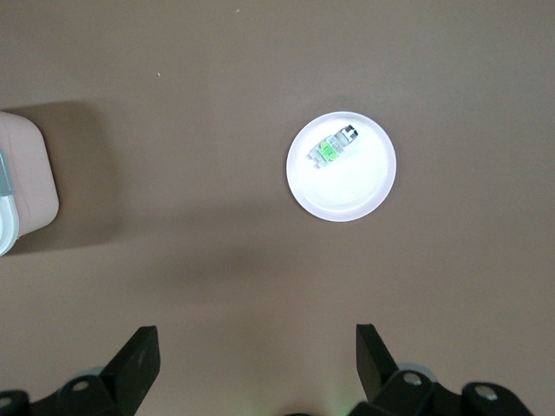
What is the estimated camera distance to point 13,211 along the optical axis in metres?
0.469

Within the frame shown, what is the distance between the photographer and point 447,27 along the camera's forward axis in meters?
0.535

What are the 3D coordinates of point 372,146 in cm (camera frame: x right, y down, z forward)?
(15.9, -10.8, 57.1)

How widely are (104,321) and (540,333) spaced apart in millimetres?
833

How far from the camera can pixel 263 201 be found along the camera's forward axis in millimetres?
596

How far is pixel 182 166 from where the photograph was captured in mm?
589

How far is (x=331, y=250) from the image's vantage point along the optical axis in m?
0.609

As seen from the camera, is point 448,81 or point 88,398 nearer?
point 88,398

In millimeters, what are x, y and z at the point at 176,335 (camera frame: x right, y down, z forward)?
(-200, 246, 649)

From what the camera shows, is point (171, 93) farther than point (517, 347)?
No

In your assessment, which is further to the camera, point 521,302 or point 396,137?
point 521,302

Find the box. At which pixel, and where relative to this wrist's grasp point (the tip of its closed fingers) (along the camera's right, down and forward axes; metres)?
(23, 183), offset (-0.380, -0.100, 0.344)

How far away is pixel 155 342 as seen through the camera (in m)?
0.149

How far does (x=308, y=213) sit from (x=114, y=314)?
0.421m

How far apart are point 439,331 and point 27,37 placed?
895 mm

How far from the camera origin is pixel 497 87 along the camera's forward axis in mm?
549

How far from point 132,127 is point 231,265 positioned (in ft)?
0.985

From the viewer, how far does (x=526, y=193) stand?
58.0 cm
